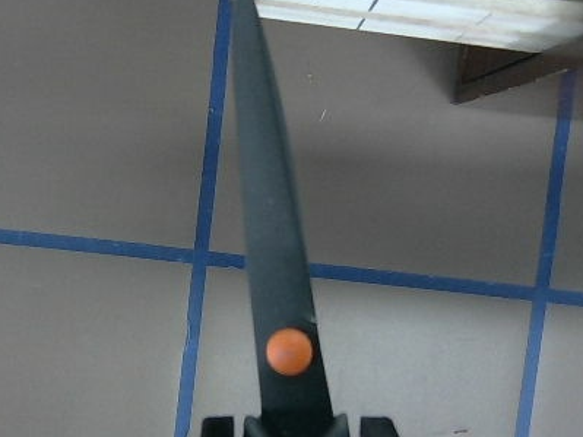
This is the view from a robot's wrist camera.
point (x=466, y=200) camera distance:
0.479 metres
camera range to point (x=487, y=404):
0.492 metres
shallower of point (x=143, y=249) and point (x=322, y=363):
Point (x=322, y=363)
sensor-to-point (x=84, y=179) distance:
0.449 metres
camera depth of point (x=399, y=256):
0.477 metres
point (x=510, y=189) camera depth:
0.482 metres
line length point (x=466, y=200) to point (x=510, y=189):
0.032 metres
